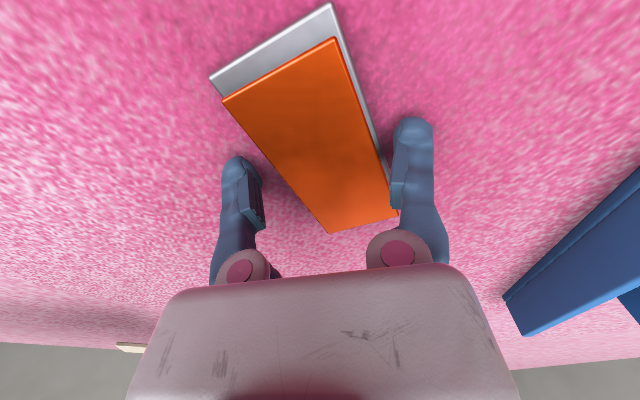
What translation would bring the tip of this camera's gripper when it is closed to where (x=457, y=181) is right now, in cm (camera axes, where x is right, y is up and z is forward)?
(8.1, -1.3, 1.4)

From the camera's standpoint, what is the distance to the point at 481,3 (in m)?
0.075

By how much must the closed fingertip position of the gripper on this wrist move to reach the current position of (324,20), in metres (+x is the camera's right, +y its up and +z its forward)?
(0.001, 0.036, -0.045)

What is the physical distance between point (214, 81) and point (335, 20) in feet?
0.167

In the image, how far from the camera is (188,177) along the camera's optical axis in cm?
13.5

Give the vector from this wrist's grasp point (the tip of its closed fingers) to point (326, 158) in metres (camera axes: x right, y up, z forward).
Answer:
(0.002, -0.004, -0.011)

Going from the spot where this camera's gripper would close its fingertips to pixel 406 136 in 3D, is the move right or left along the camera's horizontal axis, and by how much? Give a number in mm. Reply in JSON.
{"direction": "right", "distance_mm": 36}

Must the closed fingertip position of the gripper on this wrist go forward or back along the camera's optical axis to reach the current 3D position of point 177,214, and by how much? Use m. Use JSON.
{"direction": "forward", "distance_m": 0.041}

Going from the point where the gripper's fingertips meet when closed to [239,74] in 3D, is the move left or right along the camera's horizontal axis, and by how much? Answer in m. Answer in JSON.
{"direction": "left", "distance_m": 0.032}

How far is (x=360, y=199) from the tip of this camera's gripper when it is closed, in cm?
3.5

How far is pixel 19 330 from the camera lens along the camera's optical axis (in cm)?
43.9

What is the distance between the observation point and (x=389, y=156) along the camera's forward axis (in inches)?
4.79

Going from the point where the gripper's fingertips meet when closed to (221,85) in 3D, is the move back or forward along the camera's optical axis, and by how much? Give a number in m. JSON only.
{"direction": "back", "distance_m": 0.029}

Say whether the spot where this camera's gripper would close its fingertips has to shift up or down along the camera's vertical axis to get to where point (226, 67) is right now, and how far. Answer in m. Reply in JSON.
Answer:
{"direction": "up", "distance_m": 0.026}

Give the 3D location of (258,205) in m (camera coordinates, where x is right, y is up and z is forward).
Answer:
(-0.029, -0.003, 0.106)

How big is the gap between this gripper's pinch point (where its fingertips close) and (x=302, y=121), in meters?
0.028

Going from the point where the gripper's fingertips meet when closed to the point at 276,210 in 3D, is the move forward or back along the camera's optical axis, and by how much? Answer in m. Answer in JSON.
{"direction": "forward", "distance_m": 0.036}

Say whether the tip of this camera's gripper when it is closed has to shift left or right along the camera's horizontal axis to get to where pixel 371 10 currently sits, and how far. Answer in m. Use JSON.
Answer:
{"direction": "right", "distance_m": 0.017}
